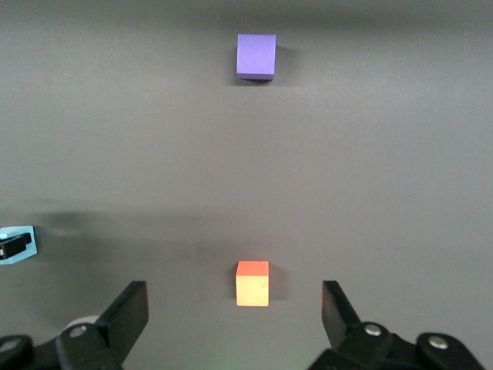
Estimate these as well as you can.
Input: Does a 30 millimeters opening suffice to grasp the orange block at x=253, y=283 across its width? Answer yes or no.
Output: no
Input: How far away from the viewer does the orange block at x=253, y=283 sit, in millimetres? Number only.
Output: 559
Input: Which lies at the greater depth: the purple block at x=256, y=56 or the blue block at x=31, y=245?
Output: blue block
